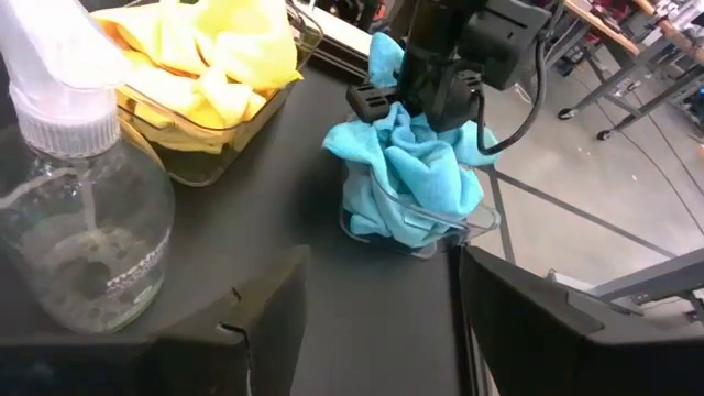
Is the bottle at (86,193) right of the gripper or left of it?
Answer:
Left.
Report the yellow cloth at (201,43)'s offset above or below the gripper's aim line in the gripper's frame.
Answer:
3.0 in up.
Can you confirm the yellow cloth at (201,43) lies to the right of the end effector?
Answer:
No.
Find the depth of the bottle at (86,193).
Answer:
About 6.4 in.
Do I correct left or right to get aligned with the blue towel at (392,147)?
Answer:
Right.
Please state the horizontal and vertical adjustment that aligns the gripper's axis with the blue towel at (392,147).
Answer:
1.1 in right, 1.0 in down.
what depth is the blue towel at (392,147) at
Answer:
About 14.8 in.
